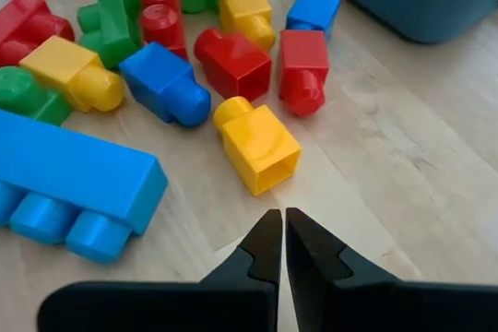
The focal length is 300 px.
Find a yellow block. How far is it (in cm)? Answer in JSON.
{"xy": [256, 147], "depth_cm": 16.6}
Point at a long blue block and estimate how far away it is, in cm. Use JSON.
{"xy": [49, 175], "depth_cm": 15.2}
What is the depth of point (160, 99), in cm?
18.7
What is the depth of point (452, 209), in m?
0.185
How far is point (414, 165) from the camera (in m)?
0.200
